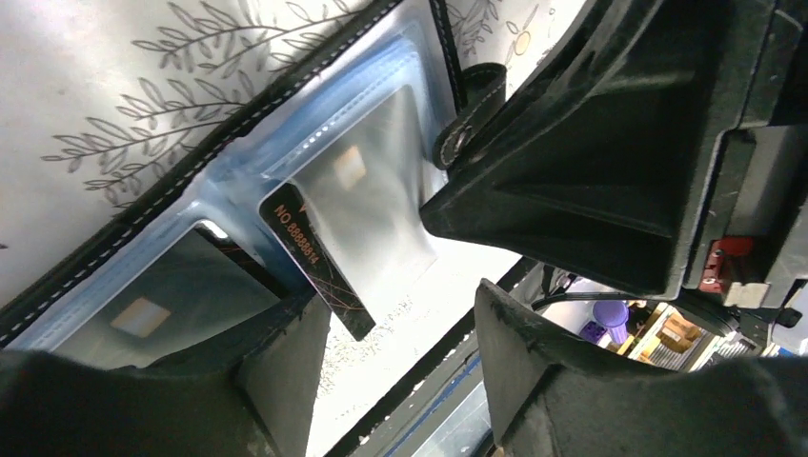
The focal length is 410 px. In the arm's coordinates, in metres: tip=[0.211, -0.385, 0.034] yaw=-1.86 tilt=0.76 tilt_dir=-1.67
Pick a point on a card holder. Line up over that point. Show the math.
Card holder: at (200, 211)
Spot straight below the gripper: (380, 267)
Gap right in the image ≈ -0.048 m
Gap up in the image ≈ 0.048 m
Image right, in the arm's axes = (cos(yaw), sin(yaw)) = (cos(-1.86), sin(-1.86)) = (-0.285, -0.958)
Image up, in the arm's axes = (-sin(yaw), cos(yaw)) = (0.958, -0.285)
Move = gap right × image right + gap up × image up = -0.048 × (-0.285, -0.958) + 0.048 × (0.958, -0.285) = (0.060, 0.032) m
Goal = tip + move = (0.211, -0.385) + (0.060, 0.032) = (0.271, -0.353) m
Distance to move = √(0.060² + 0.032²) = 0.068 m
Lined up to begin with (within 0.02 m)? 0.068 ≥ 0.02, so no
